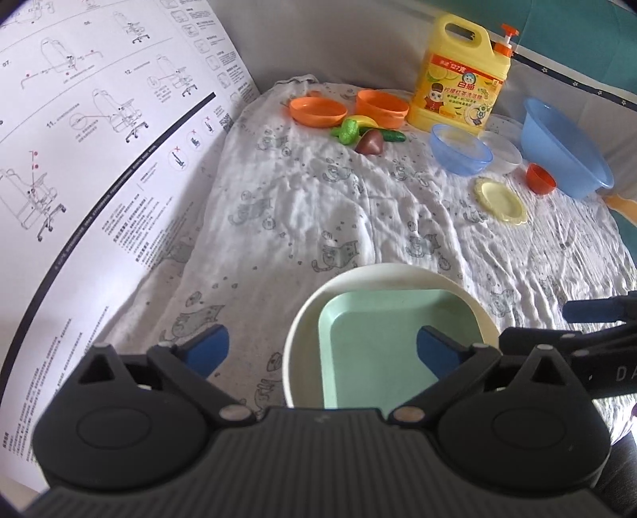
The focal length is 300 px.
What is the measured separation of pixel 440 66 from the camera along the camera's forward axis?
1.262 ft

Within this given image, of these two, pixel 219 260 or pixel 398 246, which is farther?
pixel 398 246

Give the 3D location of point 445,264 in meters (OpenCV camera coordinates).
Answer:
(0.130, 0.010, 0.290)

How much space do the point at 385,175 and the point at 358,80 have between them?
1.115 feet

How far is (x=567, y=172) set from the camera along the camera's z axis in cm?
40.7

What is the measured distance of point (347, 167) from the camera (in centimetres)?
37.4

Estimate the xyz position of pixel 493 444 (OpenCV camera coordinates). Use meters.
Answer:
(0.036, 0.039, 0.044)

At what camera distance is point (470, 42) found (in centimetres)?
35.2

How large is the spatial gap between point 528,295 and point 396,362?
0.195 meters

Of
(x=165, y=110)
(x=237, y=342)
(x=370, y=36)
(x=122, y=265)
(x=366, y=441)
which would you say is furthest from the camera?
(x=370, y=36)

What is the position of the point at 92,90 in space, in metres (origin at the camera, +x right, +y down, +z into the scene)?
(-0.261, -0.189, 0.221)

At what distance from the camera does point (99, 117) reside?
0.232m

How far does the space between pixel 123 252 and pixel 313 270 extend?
191mm

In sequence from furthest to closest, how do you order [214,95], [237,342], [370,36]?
1. [370,36]
2. [214,95]
3. [237,342]

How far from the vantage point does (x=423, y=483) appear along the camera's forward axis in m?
0.039

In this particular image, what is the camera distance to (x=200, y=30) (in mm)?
404

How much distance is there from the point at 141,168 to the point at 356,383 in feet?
1.012

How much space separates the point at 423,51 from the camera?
1.594 ft

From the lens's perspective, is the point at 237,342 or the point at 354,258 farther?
the point at 354,258

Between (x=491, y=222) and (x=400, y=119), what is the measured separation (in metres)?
0.219

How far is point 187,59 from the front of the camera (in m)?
0.366

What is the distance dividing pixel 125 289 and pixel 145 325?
0.152 ft

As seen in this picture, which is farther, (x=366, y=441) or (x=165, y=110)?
(x=165, y=110)
